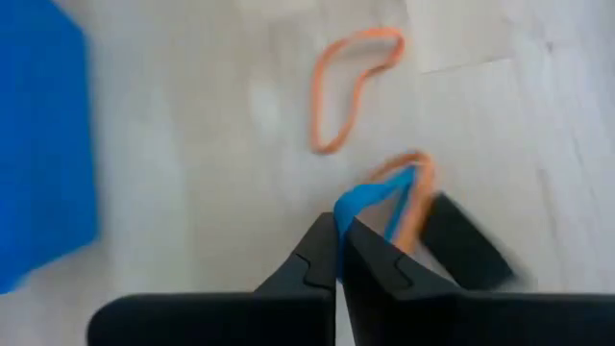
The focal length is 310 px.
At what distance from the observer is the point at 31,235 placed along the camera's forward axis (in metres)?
0.129

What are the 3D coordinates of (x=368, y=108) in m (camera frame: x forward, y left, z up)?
(0.169, -0.032, 0.037)

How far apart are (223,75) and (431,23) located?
0.119 metres

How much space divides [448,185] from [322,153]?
0.068m

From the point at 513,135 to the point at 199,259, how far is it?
179 millimetres

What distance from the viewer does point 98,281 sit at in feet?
0.577

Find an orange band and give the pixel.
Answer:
[421, 186]

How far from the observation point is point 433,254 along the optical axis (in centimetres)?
14.4

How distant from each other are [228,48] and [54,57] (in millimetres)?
85

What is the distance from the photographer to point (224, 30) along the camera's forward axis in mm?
181

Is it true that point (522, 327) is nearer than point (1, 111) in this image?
Yes

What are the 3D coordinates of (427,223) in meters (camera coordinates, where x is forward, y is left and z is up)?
(0.148, -0.056, -0.023)

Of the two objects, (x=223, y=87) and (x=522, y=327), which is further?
(x=223, y=87)

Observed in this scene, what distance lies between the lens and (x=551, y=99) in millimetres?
160

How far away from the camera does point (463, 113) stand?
16.3 cm

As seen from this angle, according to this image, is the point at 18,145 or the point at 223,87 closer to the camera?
the point at 18,145

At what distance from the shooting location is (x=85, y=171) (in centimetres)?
16.8

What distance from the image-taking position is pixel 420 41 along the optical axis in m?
0.169

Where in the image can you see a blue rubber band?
(370, 200)

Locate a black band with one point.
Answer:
[465, 239]
